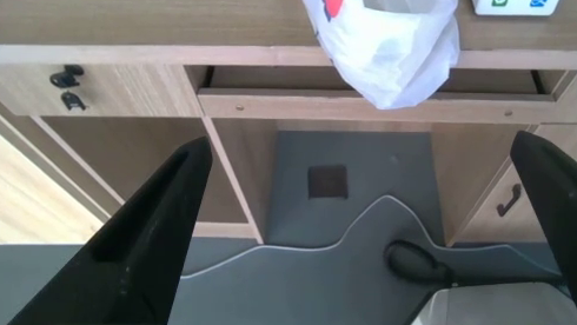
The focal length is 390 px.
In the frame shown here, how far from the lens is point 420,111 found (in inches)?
20.79

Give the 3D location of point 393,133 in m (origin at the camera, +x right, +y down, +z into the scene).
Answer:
(0.331, -0.091, 1.190)

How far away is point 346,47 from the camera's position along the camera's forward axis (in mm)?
350

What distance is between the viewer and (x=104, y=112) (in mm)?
588

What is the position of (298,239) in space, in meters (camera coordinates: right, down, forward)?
(0.029, 0.210, 1.057)

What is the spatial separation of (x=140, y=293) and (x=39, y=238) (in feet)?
3.664

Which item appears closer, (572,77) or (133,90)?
(572,77)

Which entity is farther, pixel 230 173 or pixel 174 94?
pixel 230 173

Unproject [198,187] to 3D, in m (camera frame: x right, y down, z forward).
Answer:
(-0.028, 0.008, 0.124)

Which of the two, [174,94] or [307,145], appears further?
[307,145]

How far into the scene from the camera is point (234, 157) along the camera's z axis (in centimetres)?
74.7

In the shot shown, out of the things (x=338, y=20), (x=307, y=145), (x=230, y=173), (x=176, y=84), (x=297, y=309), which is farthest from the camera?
(x=307, y=145)

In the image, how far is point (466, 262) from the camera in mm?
984

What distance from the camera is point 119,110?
0.584m

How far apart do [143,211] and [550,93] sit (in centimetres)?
57.1

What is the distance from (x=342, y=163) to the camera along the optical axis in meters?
1.159

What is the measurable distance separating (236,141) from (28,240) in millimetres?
678

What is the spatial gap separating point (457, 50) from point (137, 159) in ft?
2.479

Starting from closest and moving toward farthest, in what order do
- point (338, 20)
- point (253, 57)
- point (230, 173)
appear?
point (338, 20) → point (253, 57) → point (230, 173)

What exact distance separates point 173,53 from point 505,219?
756 mm

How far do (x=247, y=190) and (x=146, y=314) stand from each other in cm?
77.6

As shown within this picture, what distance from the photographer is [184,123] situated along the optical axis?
3.679 feet

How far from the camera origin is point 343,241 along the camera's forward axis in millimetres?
1039
